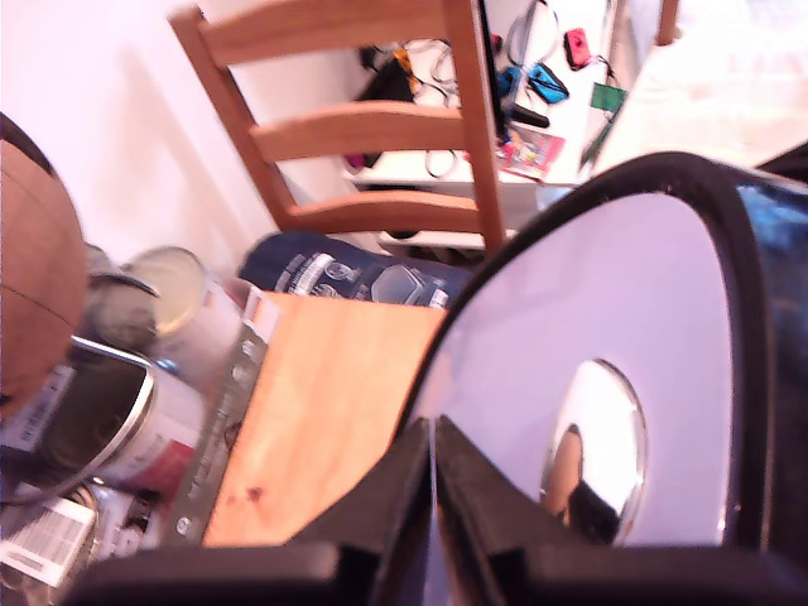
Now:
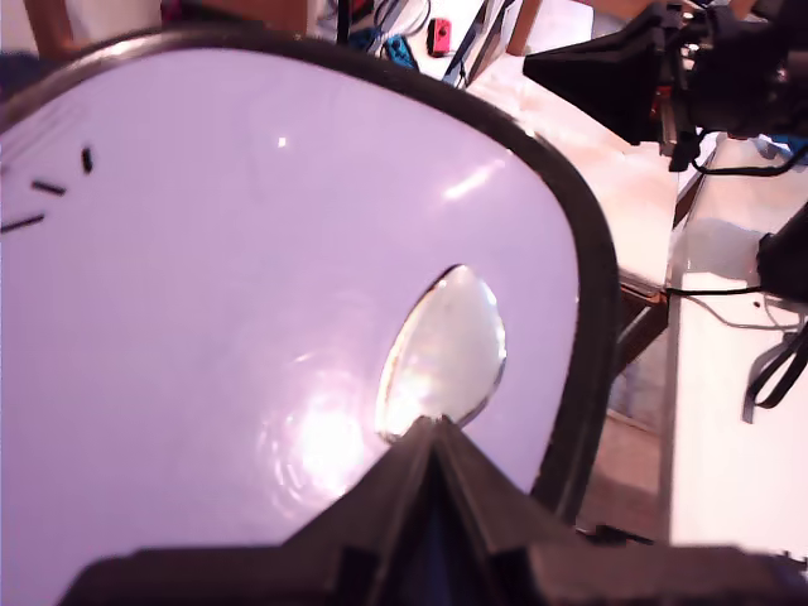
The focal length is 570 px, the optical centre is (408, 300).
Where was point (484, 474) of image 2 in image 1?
on the gripper
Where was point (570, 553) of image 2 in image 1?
on the gripper
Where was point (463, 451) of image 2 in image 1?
on the gripper
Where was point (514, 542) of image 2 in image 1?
on the gripper
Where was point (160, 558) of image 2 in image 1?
on the gripper
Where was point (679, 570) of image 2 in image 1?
on the gripper
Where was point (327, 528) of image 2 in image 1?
on the gripper
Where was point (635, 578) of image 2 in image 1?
on the gripper
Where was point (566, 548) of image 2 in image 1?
on the gripper
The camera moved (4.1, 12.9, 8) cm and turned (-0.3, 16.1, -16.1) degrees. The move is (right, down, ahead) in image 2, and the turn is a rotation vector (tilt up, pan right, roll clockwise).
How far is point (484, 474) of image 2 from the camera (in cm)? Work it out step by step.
Match in image 1: it moves with the camera, so can't triangulate
Estimated depth: about 10.0 cm
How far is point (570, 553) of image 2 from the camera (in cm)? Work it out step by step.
Match in image 1: it moves with the camera, so can't triangulate
Estimated depth: about 5.6 cm
